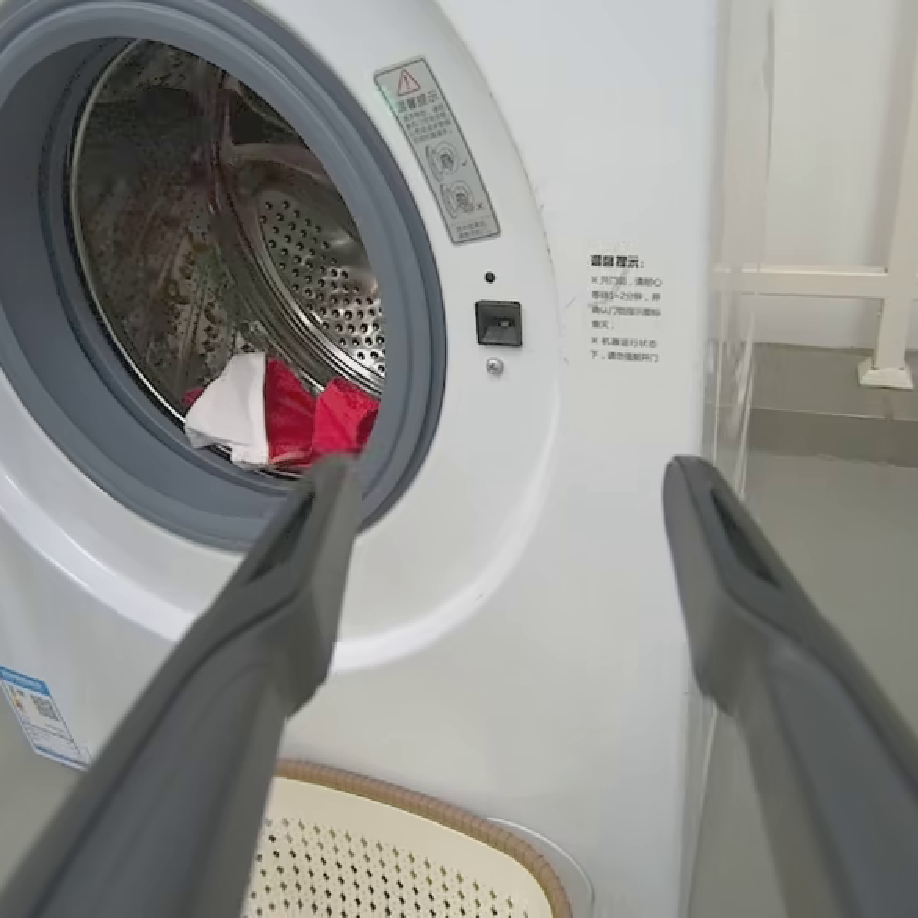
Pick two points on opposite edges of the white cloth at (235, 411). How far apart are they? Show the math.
True span ≈ 6.0 cm
Edge pixels: (187, 414), (264, 410)
Span in pixels = √((264 − 187)² + (414 − 410)²) = 77 px
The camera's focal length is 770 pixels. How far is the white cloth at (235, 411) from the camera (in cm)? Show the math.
Distance from the camera = focal length × true span / span in pixels = 770 × 6.0 / 77 = 60.0 cm
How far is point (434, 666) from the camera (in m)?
0.468
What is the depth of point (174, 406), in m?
0.618
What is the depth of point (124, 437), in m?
0.563
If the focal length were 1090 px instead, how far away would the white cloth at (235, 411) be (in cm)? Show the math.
Distance from the camera = focal length × true span / span in pixels = 1090 × 6.0 / 77 = 84.9 cm
